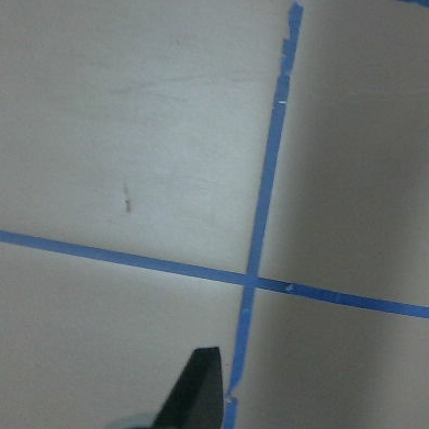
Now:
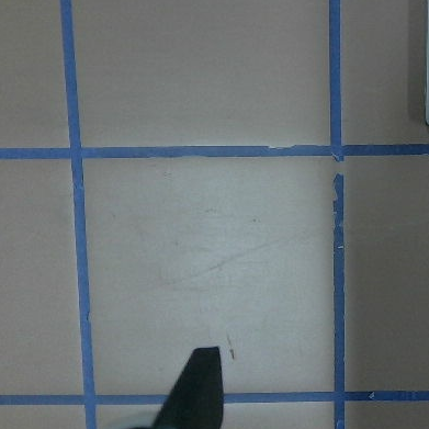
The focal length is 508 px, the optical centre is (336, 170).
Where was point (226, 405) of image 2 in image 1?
[111, 264]
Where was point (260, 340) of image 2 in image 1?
[162, 196]
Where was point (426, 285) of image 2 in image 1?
[378, 172]
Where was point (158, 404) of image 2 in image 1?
[23, 246]
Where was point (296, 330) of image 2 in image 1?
[209, 193]
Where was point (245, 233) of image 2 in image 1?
[163, 56]
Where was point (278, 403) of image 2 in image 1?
[172, 274]
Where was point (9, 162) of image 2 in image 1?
out of view
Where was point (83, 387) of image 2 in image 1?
out of view
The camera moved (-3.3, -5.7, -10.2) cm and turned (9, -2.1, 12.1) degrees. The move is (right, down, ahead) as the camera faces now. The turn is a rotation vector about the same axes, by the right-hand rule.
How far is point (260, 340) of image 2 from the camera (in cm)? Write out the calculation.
In image 1: (162, 196)
Lens distortion: small
With the camera's turn undone = (162, 196) rotated by (-9, 2.1, -12.1) degrees = (196, 311)
Shift in x = 196 - 260 = -64 px
Pixels from centre = 196 - 336 = -140 px
Depth = (focal length · move right - pixels from centre · move ahead) / shift = (508 · (-3.3) - (-140) · (-10.2)) / (-64) = (-1676.4 - 1428) / (-64) = -3104.4 / (-64) = 48.5 cm
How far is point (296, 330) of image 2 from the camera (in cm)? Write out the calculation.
In image 1: (209, 193)
Lens distortion: small
With the camera's turn undone = (209, 193) rotated by (-9, 2.1, -12.1) degrees = (242, 298)
Shift in x = 242 - 296 = -54 px
Pixels from centre = 242 - 336 = -94 px
Depth = (focal length · move right - pixels from centre · move ahead) / shift = (508 · (-3.3) - (-94) · (-10.2)) / (-54) = (-1676.4 - 958.8) / (-54) = -2635.2 / (-54) = 48.8 cm
